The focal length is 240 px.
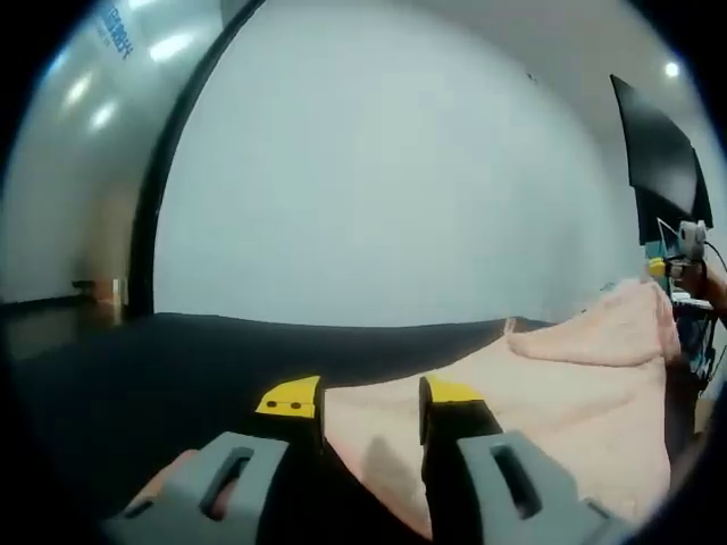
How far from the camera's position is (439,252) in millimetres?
676

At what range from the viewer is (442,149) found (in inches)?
26.77

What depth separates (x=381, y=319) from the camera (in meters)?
0.628

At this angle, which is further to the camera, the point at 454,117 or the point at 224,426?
the point at 454,117

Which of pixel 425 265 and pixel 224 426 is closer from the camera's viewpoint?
pixel 224 426

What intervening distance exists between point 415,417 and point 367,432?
0.161 ft

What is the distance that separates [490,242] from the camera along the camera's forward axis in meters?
0.739

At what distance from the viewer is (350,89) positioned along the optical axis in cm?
58.3

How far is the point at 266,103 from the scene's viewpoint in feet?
1.677

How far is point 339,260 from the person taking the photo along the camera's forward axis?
0.591 metres

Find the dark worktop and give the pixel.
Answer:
(170, 351)

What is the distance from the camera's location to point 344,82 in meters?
0.576

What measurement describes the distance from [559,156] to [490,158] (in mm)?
712

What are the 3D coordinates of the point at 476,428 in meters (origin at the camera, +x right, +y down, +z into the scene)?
(0.035, 0.051, 0.061)

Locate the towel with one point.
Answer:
[568,385]

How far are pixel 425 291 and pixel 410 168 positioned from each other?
1.170 ft

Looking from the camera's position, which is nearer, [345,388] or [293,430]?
[293,430]

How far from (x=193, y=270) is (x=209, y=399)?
1.445 feet

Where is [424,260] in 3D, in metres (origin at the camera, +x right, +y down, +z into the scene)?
(0.154, -0.037, 0.661)
